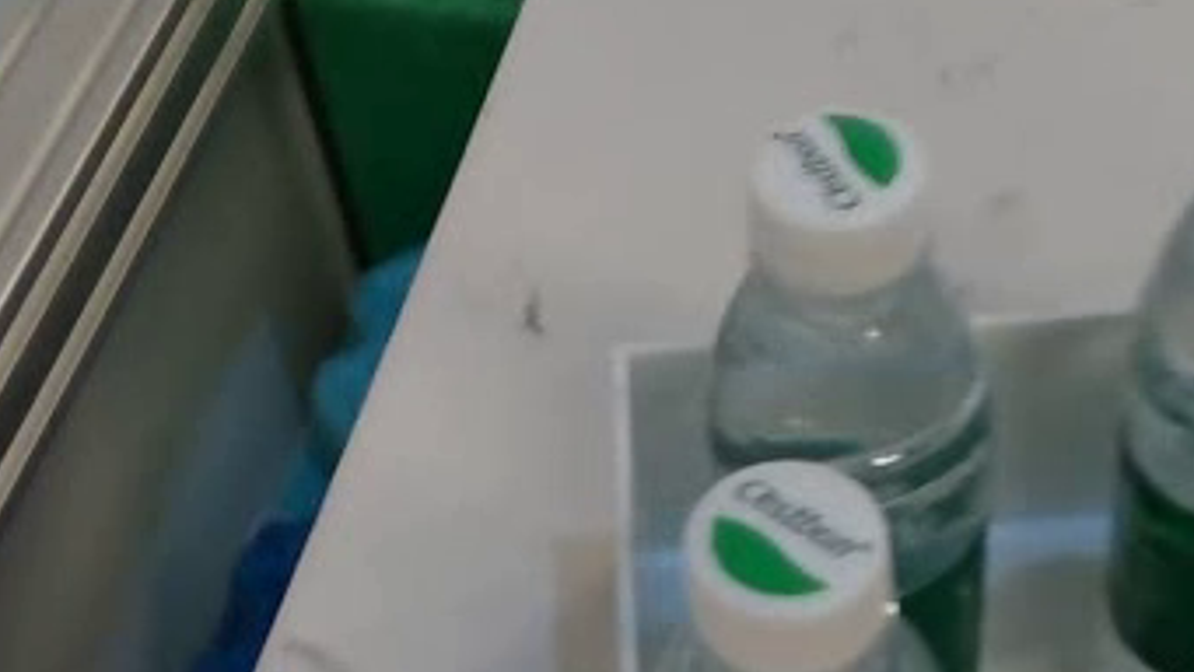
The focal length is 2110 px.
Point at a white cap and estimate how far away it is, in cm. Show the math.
Location: (789, 561)
Edges: (688, 570), (891, 570)
Span in the image = 891 - 688 = 203 px
Physical span ≈ 3.1 cm
Distance = focal length * physical span / span in the image = 2110 * 3.1 / 203 = 32.2 cm
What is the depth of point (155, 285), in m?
0.875
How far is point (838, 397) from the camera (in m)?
0.395
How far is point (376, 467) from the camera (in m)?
0.583
